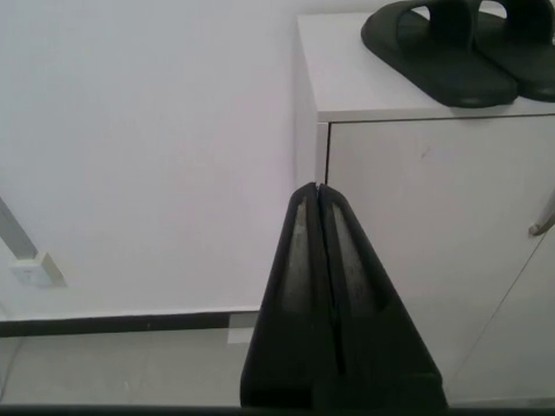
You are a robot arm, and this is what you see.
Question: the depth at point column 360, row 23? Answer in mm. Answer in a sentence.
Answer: It's 448mm away.

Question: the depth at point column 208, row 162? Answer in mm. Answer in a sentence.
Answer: It's 632mm away.

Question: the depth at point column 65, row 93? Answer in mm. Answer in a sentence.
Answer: It's 554mm away.

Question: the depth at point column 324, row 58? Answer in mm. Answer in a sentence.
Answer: It's 362mm away.

